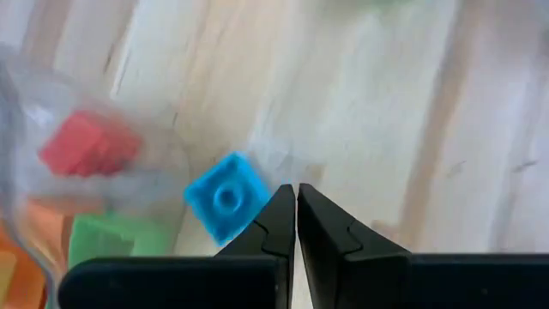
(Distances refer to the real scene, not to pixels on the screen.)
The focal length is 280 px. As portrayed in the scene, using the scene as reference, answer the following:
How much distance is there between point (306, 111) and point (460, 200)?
3.48 inches

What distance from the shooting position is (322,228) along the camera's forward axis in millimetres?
72

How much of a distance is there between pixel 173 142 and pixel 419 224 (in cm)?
13.8

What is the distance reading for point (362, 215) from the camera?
0.469ft

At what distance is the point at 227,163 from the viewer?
134 millimetres

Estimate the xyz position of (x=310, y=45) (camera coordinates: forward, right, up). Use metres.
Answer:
(0.153, 0.020, 0.058)

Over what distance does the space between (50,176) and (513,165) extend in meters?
0.256

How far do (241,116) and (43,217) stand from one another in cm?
10.7

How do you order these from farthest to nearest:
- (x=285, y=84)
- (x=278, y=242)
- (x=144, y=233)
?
(x=285, y=84), (x=144, y=233), (x=278, y=242)

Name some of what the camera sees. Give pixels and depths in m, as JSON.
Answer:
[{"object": "small blue brick", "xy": [225, 199], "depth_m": 0.132}]

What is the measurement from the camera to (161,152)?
0.528 ft

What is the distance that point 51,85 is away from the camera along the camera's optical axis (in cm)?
17.5

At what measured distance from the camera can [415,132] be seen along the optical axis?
0.466ft

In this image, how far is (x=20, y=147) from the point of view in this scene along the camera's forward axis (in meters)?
0.175

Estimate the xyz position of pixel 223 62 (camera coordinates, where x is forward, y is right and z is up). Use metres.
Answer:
(0.160, -0.028, 0.051)

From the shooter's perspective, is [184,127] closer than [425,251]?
No

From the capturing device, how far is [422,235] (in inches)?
5.44

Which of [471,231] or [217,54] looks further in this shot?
[217,54]
